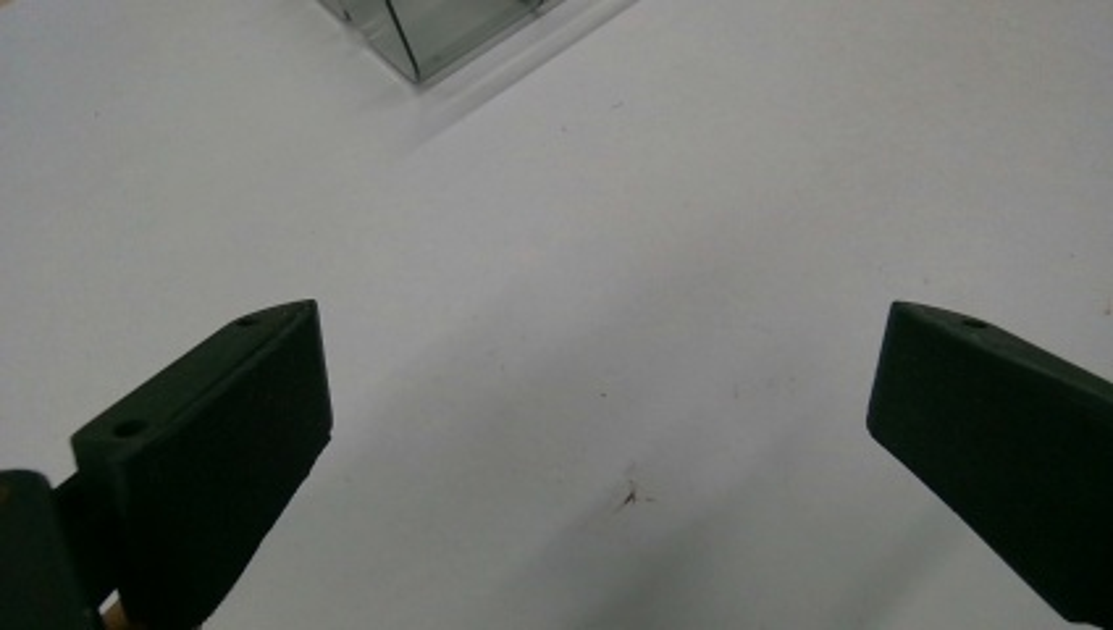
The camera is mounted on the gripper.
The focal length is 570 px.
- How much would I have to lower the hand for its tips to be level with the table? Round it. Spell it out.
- five centimetres
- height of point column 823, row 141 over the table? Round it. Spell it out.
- zero centimetres
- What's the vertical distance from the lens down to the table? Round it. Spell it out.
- fifteen centimetres
